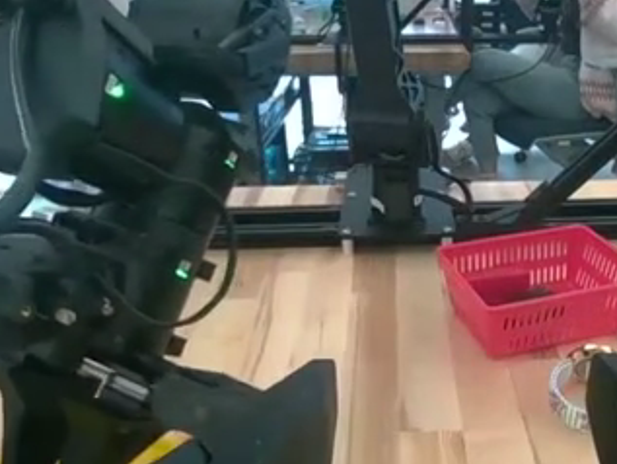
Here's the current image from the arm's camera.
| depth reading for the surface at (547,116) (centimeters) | 210.7 |
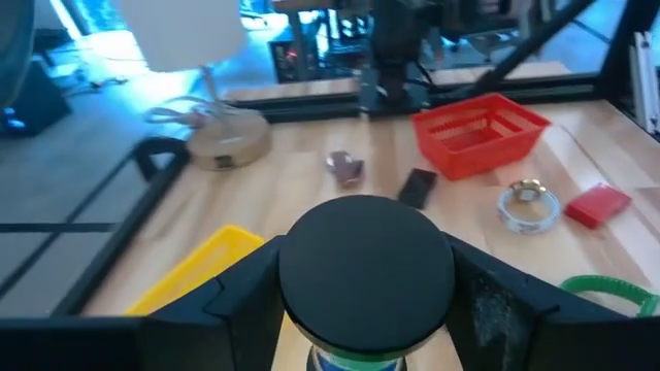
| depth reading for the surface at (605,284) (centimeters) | 30.0 |
